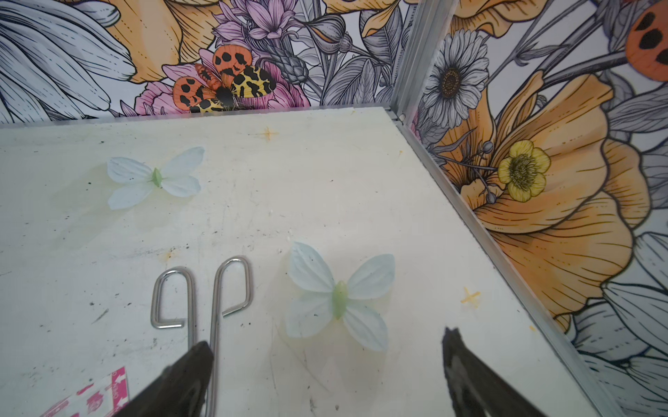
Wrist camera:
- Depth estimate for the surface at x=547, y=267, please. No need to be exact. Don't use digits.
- Twenty-six centimetres
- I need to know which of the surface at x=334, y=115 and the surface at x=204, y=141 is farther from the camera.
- The surface at x=334, y=115
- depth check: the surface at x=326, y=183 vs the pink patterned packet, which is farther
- The surface at x=326, y=183
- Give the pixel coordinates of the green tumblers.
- Not in the image
